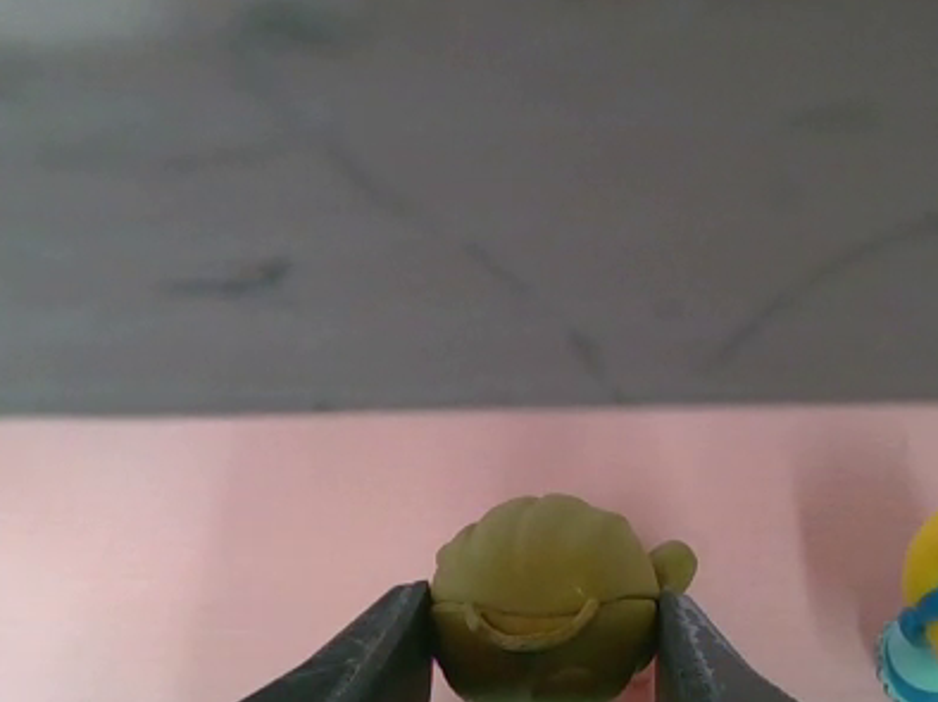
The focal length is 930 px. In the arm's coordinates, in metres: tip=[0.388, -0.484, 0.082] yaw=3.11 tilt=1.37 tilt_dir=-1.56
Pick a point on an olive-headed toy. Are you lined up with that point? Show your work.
Olive-headed toy: at (546, 638)
Where the gripper would land if it went straight down: (542, 610)
Offset right in the image: about 0.005 m
Offset up in the image: about -0.012 m
Image right, in the arm's axes = (cos(yaw), sin(yaw)) = (cos(3.11), sin(3.11)) = (-1.000, 0.032)
Image up, in the arm's axes = (-sin(yaw), cos(yaw)) = (-0.032, -1.000)
Move = offset right * image right + offset up * image up = 0.005 * (-1.000, 0.032) + (-0.012) * (-0.032, -1.000) = (-0.005, 0.012) m
New position = tip + move = (0.388, -0.484) + (-0.005, 0.012) = (0.383, -0.472) m
Distance to move = sqrt((-0.005)^2 + 0.012^2) = 0.013 m
Lined up (within 0.02 m)? 0.013 < 0.02, so yes
